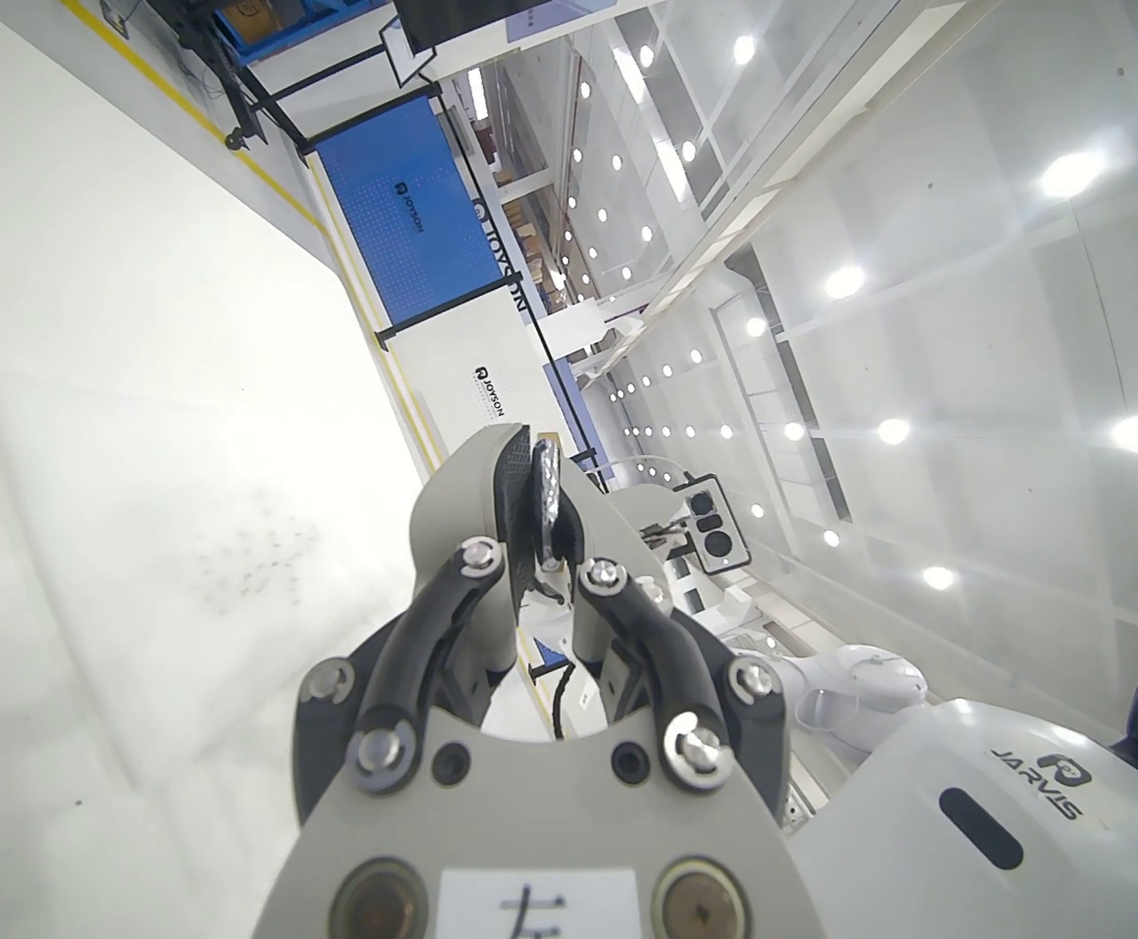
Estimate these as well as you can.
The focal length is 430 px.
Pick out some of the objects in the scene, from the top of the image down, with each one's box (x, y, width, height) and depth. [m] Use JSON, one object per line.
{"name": "blue partition panel", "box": [317, 97, 184, 228], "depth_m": 2.943}
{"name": "white partition panel", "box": [390, 287, 184, 166], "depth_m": 3.074}

